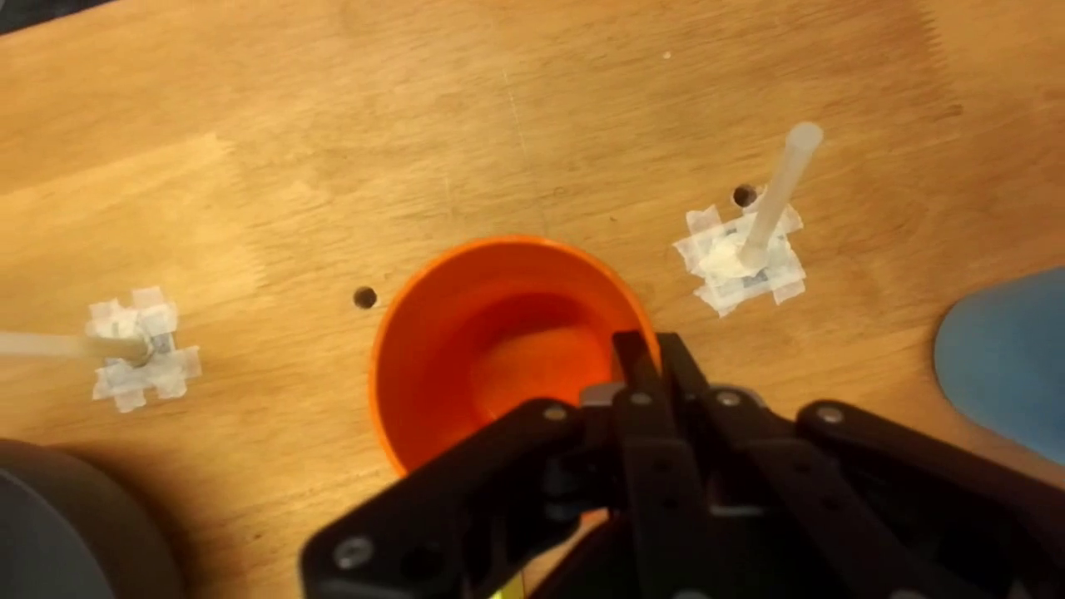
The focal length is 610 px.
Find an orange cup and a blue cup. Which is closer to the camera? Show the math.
Orange cup: at (492, 333), depth ~ 21.5 cm
Blue cup: at (1007, 366), depth ~ 18.8 cm
Depths: 18.8 < 21.5
Closer to the camera: blue cup
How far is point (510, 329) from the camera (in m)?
0.22
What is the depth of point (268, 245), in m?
0.26
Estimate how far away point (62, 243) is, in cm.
26.2
